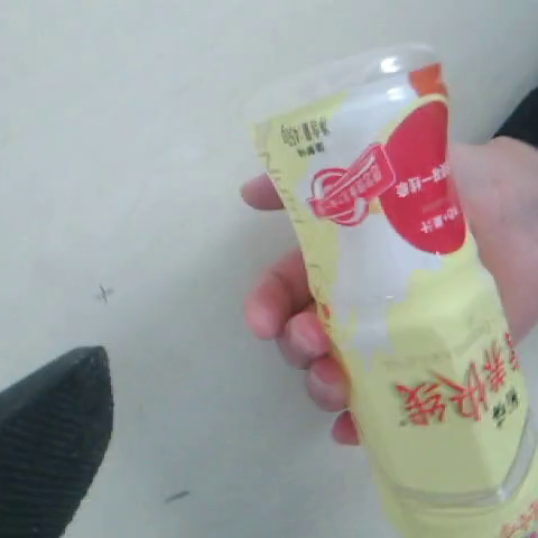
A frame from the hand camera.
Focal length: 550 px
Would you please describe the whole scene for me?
A person's hand is holding a bottle with a yellow, white and red label, which appears upside down, over a pale, plain surface. A dark, ridged object pokes in at the lower left edge, and there are a couple of small dark marks on the surface.

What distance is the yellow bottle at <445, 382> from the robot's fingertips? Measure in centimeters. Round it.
3cm

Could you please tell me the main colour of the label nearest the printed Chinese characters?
The label is mainly pale yellow.

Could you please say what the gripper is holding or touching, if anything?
The dark gripper part at the left edge doesn't appear to be holding or touching anything.

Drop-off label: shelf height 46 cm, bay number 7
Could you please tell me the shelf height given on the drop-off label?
46 cm

